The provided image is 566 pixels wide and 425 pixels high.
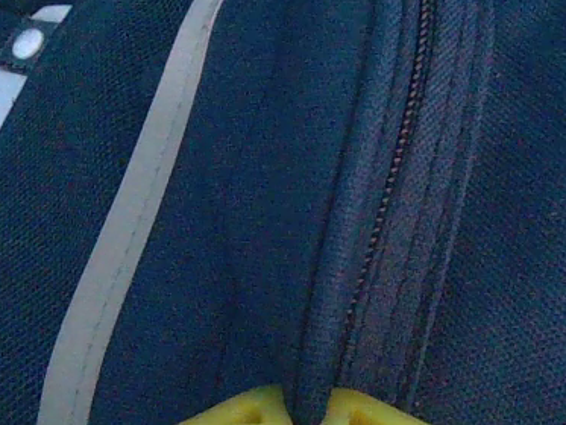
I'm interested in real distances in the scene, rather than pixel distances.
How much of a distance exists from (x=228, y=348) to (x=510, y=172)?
5.6 centimetres

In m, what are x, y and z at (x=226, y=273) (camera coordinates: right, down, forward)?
(-0.010, 0.011, 0.103)

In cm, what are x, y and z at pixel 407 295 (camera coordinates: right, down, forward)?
(1.8, 1.2, 8.6)

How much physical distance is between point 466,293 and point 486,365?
0.037 ft

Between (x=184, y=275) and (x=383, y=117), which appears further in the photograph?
(x=184, y=275)

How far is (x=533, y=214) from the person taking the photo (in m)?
0.096

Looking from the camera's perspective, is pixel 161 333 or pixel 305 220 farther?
pixel 161 333

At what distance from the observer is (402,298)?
8.6cm

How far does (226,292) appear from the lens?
0.103m

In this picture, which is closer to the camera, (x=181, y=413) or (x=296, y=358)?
(x=296, y=358)

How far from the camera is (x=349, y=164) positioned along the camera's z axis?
0.080m

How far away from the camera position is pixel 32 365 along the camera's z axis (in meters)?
0.109

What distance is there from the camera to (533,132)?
100mm

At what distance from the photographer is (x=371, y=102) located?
3.20 inches

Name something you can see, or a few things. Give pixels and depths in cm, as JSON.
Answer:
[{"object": "zip", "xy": [398, 146], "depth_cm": 8.5}]

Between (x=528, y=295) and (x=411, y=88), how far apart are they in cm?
3.7

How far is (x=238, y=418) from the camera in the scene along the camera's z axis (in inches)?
3.19

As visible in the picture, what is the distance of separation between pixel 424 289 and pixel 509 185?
2.5 centimetres
